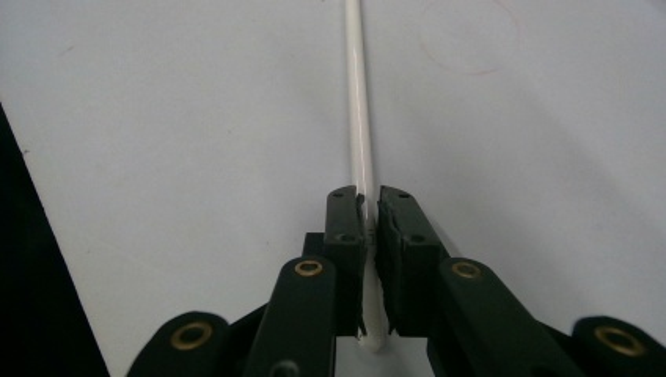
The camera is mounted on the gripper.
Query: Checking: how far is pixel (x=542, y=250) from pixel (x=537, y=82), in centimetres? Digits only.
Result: 6.1
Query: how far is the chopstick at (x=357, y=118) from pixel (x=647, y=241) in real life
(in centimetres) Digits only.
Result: 10.0
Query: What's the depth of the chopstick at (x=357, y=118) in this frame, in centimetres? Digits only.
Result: 12.3
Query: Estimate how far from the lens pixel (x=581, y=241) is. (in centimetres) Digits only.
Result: 10.6
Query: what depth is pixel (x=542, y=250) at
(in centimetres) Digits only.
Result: 10.7
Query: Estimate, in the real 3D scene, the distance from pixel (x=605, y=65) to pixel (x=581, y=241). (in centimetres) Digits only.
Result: 6.7
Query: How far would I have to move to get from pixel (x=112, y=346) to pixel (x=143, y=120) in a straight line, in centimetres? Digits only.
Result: 8.0
